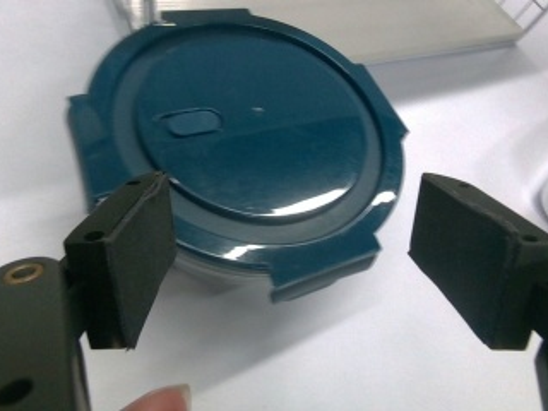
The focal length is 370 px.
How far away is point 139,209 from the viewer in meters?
0.083

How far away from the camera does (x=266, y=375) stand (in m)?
0.181

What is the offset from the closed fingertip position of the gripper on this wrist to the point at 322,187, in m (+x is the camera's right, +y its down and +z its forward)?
(0.012, -0.010, 0.045)

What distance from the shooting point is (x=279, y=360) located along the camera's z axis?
0.187m

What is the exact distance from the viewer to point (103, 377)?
6.43 inches

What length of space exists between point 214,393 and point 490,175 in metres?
0.259

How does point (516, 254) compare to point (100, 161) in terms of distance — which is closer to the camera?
point (516, 254)

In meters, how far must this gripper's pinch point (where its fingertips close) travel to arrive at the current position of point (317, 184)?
0.047

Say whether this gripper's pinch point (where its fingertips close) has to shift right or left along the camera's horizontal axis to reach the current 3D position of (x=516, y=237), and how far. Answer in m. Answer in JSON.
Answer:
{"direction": "right", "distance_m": 0.040}

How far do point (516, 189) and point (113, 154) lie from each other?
0.296 metres

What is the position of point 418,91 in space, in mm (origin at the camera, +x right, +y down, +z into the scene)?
(125, -99, 323)

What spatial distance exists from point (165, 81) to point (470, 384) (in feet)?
0.738

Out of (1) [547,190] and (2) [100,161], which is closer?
(2) [100,161]

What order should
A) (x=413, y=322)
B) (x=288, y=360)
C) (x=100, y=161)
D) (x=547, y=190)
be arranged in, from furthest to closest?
1. (x=547, y=190)
2. (x=413, y=322)
3. (x=288, y=360)
4. (x=100, y=161)

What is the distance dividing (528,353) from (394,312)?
0.295 ft

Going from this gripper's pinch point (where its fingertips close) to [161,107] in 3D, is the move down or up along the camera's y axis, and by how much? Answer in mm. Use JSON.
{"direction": "up", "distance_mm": 44}

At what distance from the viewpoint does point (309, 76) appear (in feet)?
0.623

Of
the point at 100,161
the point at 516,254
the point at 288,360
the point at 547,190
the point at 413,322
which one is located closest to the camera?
the point at 516,254

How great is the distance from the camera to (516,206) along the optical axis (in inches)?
11.23

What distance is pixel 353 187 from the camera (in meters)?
0.162

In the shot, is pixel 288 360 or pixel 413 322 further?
pixel 413 322

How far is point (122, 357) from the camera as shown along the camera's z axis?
169mm

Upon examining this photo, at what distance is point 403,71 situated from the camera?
33.0 cm

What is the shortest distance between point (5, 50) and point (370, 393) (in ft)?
0.977

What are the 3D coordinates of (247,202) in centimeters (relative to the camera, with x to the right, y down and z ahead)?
(-1.0, -0.1, 14.4)

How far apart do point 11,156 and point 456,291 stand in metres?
0.224

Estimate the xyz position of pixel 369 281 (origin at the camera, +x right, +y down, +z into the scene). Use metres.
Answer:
(0.056, 0.045, 0.221)
